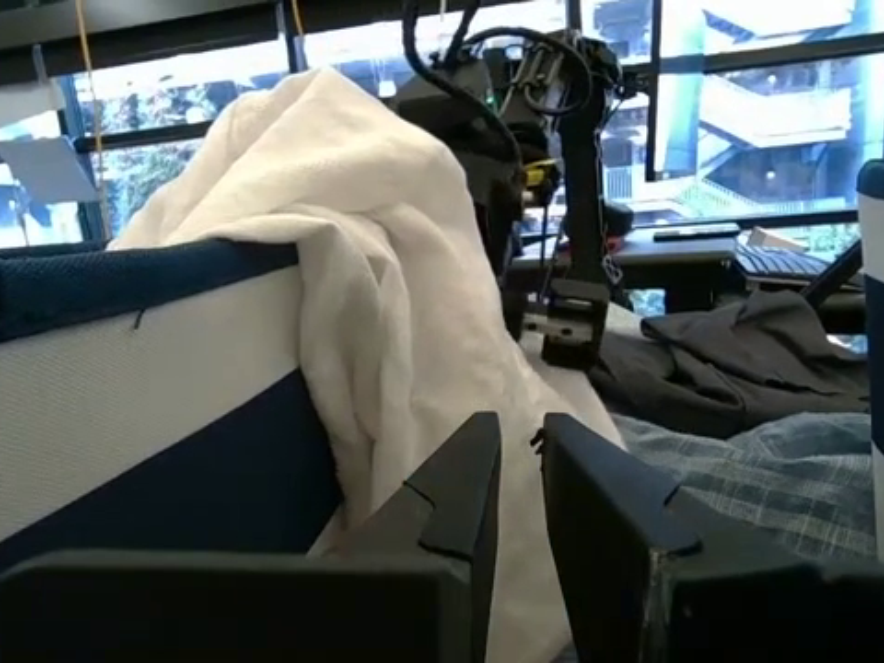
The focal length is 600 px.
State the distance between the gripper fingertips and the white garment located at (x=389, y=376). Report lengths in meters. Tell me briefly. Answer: I'd put it at 0.048 m.
